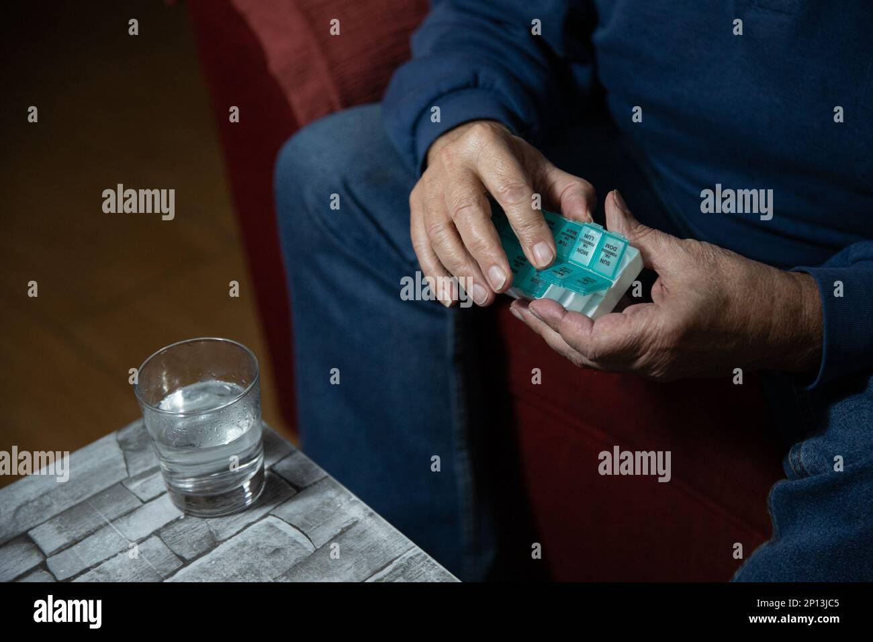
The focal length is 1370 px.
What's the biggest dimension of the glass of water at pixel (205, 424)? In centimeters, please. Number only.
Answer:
10.4
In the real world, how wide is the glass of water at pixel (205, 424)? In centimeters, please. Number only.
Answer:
6.5
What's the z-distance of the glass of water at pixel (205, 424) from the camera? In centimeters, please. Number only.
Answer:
78.5
